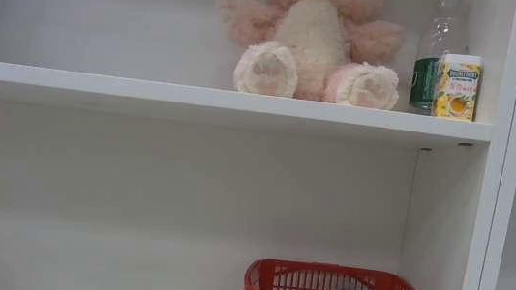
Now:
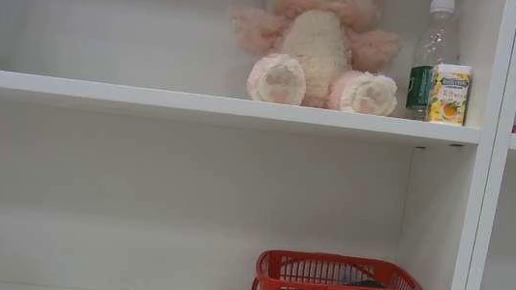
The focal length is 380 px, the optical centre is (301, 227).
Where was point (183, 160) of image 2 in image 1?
[170, 162]
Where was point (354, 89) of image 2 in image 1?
[352, 81]
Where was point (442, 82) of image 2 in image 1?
[450, 74]
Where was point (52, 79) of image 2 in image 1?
[14, 66]
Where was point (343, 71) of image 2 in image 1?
[340, 63]
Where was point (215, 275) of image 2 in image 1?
[204, 286]
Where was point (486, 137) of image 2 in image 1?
[499, 134]
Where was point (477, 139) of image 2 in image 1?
[489, 137]
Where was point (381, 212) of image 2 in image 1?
[383, 219]
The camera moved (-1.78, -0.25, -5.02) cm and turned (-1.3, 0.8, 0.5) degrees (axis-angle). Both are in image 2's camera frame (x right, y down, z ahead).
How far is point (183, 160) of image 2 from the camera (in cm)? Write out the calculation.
In image 1: (170, 162)
Lens distortion: small
With the camera's turn undone = (170, 162) rotated by (1.3, -0.8, -0.5) degrees = (163, 154)
Shift in x = 163 - 183 = -20 px
Pixels from centre = 163 - 301 = -138 px
Depth = (focal length * move right - pixels from centre * move ahead) / shift = (380 * (-1.78) - (-138) * (-5.02)) / (-20) = (-676.4 - 692.76) / (-20) = -1369.16 / (-20) = 68.5 cm
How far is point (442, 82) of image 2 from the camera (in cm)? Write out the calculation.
In image 1: (450, 74)
Lens distortion: small
With the camera's turn undone = (450, 74) rotated by (1.3, -0.8, -0.5) degrees = (444, 63)
Shift in y = 63 - 82 = -19 px
Pixels from centre = 63 - 227 = -164 px
Depth = (focal length * move down - pixels from centre * move ahead) / shift = (380 * (-0.25) - (-164) * (-5.02)) / (-19) = (-95 - 823.28) / (-19) = -918.28 / (-19) = 48.3 cm
